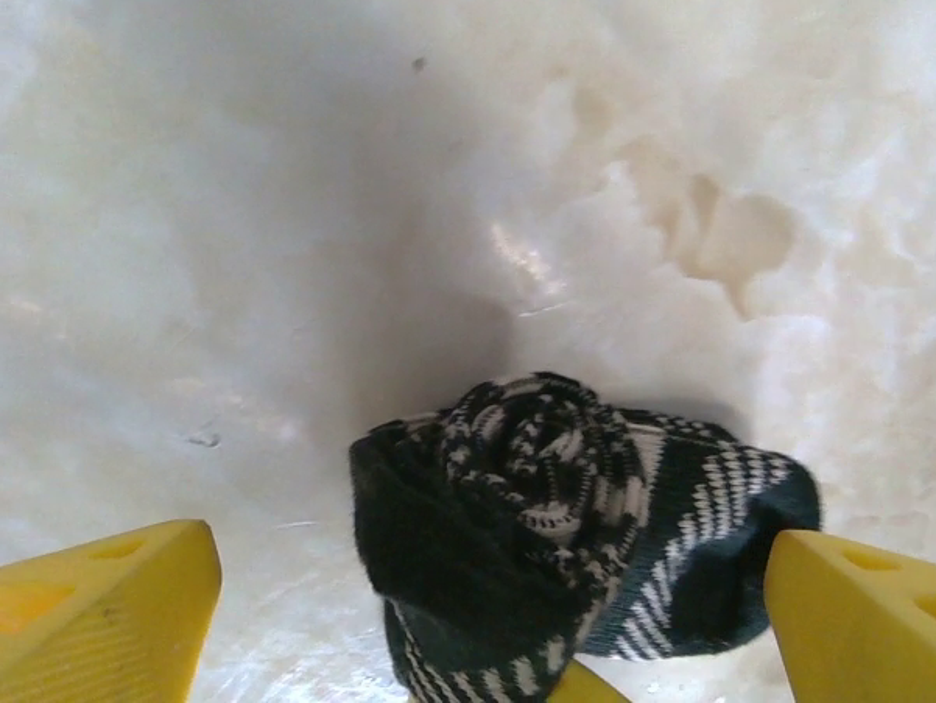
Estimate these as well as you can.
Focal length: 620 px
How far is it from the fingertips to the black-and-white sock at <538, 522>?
Approximately 0.3in

